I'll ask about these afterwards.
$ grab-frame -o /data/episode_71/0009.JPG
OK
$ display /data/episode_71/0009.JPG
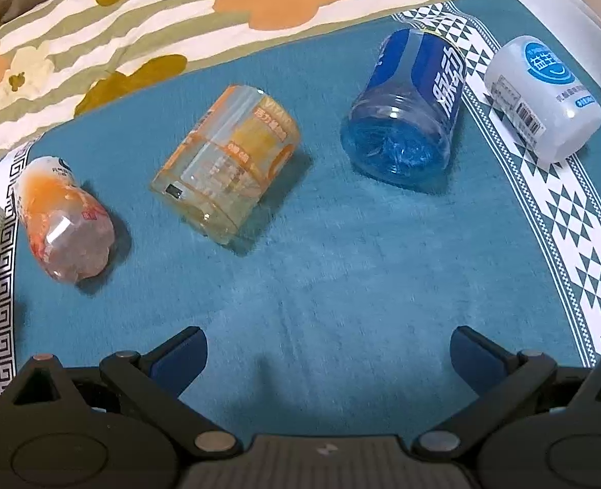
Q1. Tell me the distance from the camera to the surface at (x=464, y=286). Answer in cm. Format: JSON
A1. {"value_cm": 21.0}

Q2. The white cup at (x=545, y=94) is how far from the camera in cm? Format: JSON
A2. {"value_cm": 18.9}

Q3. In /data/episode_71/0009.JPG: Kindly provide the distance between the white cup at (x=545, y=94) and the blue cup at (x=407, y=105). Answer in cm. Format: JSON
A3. {"value_cm": 9.8}

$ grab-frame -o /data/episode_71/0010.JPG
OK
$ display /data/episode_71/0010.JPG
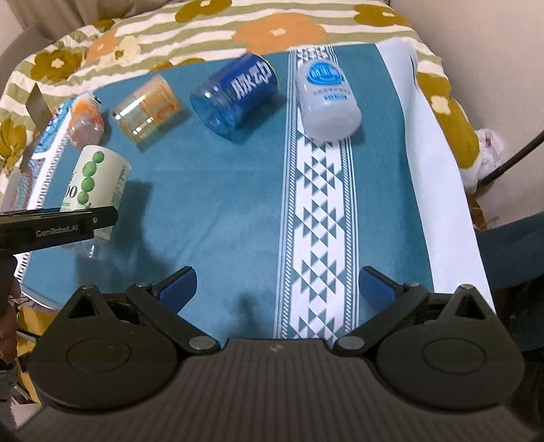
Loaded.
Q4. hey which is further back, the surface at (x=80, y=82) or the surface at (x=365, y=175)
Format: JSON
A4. {"value": "surface at (x=80, y=82)"}

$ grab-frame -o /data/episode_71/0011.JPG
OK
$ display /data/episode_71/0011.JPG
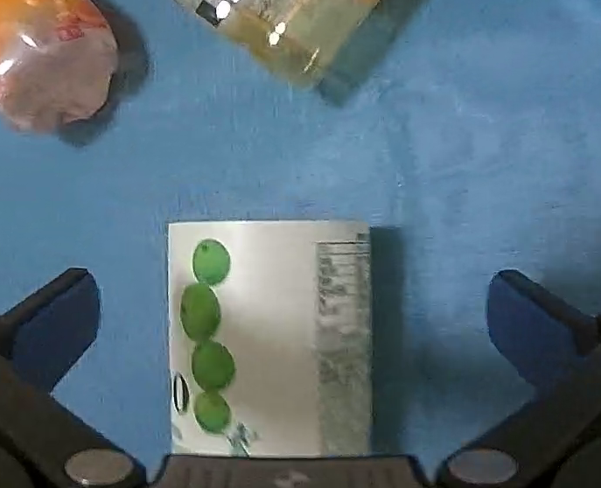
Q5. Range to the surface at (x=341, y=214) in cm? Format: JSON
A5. {"value_cm": 23.0}

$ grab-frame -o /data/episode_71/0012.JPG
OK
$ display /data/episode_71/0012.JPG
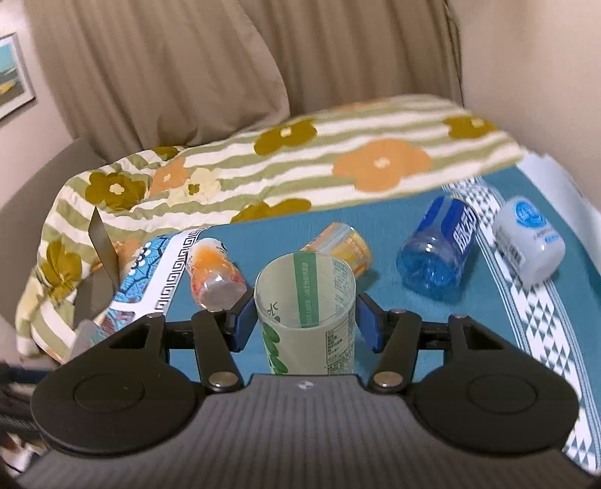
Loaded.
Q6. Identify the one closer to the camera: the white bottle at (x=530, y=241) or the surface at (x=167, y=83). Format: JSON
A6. {"value": "white bottle at (x=530, y=241)"}

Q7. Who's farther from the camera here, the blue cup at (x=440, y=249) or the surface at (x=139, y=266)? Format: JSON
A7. {"value": "surface at (x=139, y=266)"}

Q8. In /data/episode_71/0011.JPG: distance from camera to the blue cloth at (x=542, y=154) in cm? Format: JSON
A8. {"value_cm": 20.4}

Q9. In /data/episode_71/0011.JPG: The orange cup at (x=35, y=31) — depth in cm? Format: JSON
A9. {"value_cm": 21.5}

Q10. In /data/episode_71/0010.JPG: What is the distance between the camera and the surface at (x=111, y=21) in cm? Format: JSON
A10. {"value_cm": 98.7}

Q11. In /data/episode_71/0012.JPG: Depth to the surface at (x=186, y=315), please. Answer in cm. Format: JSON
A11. {"value_cm": 31.7}

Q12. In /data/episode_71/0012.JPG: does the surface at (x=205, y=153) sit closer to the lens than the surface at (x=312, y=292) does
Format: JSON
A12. {"value": false}

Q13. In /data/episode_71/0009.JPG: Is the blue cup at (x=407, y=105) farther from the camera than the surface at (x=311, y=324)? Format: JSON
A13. {"value": false}

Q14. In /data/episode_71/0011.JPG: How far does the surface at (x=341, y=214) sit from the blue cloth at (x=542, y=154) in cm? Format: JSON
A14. {"value_cm": 7.2}

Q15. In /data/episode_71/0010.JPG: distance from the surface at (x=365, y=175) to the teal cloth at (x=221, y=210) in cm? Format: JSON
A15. {"value_cm": 14.9}

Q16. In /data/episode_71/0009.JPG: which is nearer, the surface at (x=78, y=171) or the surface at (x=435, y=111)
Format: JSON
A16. {"value": "surface at (x=435, y=111)"}

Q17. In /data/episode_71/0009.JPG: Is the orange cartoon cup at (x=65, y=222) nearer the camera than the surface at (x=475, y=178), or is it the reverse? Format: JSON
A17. {"value": "orange cartoon cup at (x=65, y=222)"}

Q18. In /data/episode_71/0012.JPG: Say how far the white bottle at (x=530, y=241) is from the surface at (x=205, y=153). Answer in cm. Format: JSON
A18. {"value_cm": 122.4}

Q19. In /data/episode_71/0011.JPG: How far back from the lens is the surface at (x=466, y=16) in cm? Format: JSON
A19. {"value_cm": 21.2}

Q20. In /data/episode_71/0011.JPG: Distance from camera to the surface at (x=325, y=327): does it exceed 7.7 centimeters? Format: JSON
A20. {"value": true}

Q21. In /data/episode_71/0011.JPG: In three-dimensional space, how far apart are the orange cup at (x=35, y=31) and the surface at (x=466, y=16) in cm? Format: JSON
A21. {"value_cm": 15.6}

